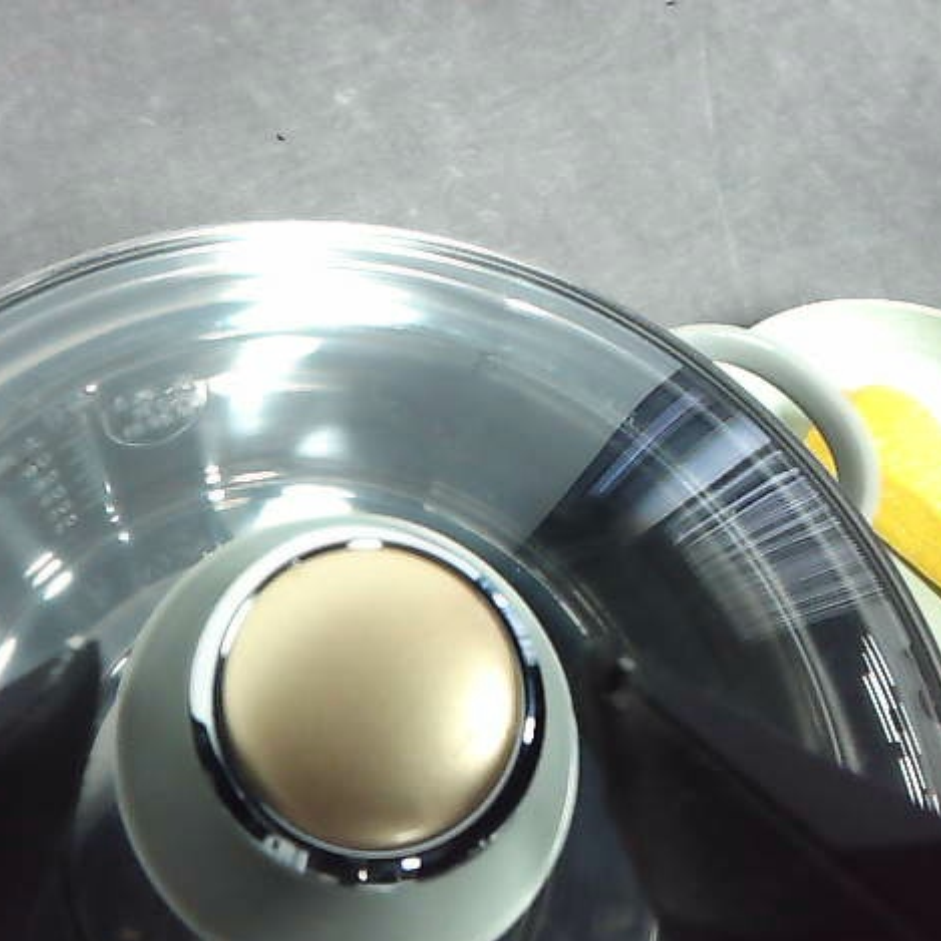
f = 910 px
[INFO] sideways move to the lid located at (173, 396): 4.1 cm to the left.
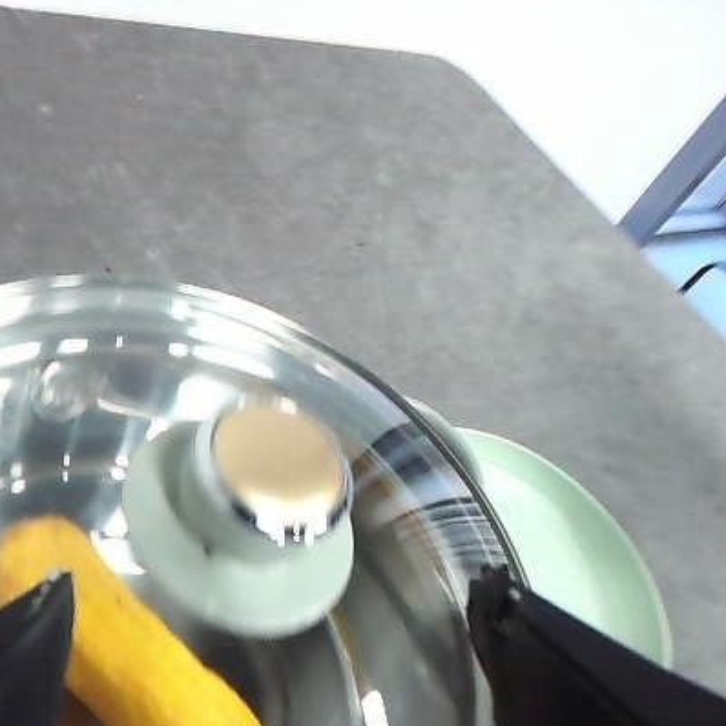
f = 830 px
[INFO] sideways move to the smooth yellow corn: 4.6 cm to the left.
